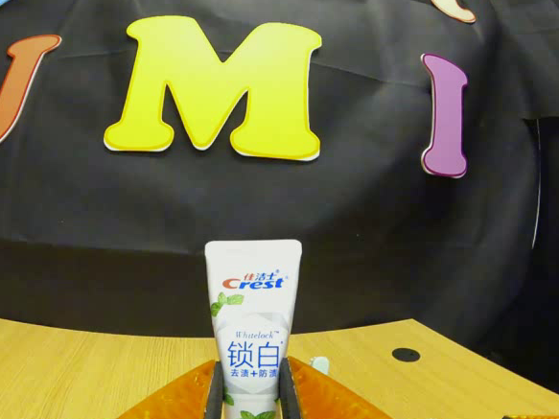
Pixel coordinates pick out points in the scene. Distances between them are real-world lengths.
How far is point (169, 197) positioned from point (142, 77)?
0.230 metres

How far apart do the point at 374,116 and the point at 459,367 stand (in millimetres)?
529

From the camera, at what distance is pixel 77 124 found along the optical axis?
382 mm

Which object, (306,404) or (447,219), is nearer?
(306,404)

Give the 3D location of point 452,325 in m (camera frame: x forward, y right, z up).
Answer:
(0.566, 0.396, -0.283)

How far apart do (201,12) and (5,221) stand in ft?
1.723

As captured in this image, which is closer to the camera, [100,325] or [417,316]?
[100,325]

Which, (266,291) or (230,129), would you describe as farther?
(230,129)

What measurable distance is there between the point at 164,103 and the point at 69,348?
453 mm

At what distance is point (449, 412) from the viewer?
0.267 meters

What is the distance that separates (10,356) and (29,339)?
0.059 meters

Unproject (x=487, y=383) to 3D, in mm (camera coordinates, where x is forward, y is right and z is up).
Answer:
(323, 339, -294)

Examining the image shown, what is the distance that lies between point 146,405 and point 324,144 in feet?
1.660

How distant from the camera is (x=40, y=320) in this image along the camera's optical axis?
0.361m

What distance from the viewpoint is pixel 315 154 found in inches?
20.23

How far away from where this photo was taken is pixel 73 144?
380 mm

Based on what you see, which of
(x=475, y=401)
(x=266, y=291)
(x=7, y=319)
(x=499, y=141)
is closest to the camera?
(x=266, y=291)

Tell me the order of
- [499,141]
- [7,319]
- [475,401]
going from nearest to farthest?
[475,401] < [7,319] < [499,141]

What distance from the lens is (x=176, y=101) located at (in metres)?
0.432

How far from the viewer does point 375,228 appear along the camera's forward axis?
54.1 cm

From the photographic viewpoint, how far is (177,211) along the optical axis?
0.439 meters

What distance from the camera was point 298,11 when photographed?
50.8 cm

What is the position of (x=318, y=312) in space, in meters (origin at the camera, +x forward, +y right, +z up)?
(0.513, 0.073, -0.205)
